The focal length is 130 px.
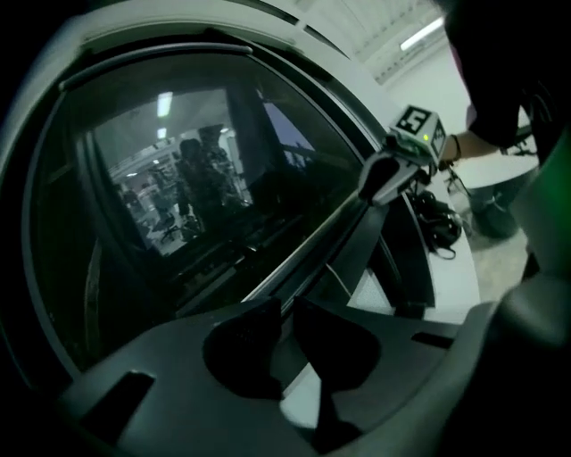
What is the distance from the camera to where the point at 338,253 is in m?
0.21

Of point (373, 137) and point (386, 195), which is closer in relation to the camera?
point (386, 195)

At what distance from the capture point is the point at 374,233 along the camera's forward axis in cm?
28.4

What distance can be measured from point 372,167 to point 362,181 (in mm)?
35

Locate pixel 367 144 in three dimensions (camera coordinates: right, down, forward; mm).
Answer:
(247, -264, 345)

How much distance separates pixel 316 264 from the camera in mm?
183

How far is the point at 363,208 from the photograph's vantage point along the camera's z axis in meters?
0.29

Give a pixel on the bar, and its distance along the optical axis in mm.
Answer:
[330, 223], 230 mm

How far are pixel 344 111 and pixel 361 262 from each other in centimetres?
45.6

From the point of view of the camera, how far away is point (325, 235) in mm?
215

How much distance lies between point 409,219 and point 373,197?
32.7 cm

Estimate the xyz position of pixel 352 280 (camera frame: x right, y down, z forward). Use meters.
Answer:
(0.108, 0.087, 0.205)

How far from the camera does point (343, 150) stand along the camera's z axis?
361mm

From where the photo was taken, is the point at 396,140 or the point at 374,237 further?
the point at 374,237

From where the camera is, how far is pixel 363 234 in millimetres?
259

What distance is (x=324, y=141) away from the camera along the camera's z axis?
34.1cm

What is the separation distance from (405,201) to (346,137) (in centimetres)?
28.7

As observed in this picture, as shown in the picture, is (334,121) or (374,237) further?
(334,121)
